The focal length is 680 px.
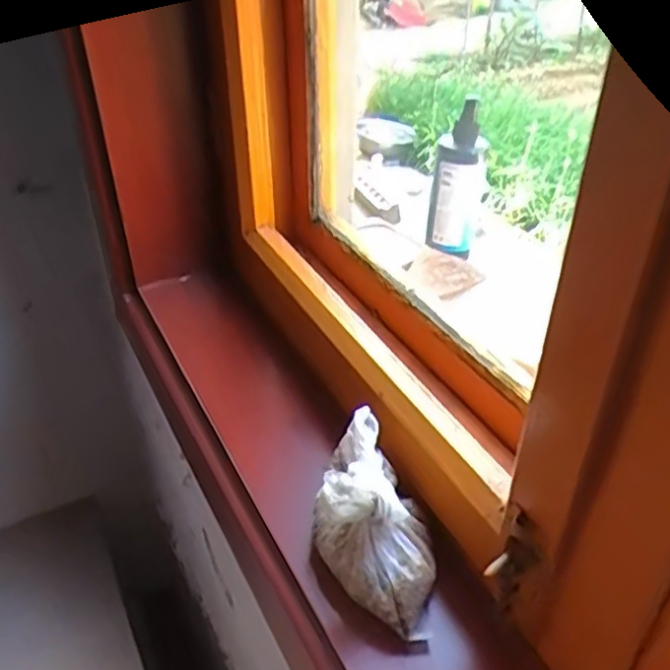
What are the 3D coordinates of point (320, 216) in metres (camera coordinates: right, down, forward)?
(-0.013, -0.111, 0.635)

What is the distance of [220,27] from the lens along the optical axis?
1.706 feet

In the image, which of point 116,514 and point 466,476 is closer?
point 466,476

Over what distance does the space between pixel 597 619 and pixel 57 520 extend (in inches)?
36.83

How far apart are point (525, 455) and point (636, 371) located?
8.8 centimetres

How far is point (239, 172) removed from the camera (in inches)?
23.23

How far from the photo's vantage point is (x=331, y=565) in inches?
15.54

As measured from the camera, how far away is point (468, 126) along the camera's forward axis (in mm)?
691

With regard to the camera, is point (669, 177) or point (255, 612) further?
point (255, 612)

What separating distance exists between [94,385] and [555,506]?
32.92 inches

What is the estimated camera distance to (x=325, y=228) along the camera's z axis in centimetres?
63.9

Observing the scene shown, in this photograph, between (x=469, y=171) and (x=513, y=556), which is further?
(x=469, y=171)

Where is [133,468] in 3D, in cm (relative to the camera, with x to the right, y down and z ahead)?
(-31.9, 21.2, 107.6)

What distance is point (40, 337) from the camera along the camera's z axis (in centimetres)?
89.3

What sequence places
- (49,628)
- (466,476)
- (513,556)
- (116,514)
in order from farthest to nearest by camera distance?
(116,514) → (49,628) → (466,476) → (513,556)

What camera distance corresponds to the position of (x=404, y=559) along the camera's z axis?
1.246 feet

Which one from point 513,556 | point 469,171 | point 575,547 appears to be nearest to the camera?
point 575,547

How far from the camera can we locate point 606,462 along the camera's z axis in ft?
0.915

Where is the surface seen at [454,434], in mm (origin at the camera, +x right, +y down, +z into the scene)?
(73, 60, 411)

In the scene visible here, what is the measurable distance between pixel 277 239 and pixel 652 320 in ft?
1.414

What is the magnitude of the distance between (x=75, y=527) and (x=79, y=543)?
3.5 centimetres

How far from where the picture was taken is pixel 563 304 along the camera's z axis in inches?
10.61

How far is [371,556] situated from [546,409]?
142mm
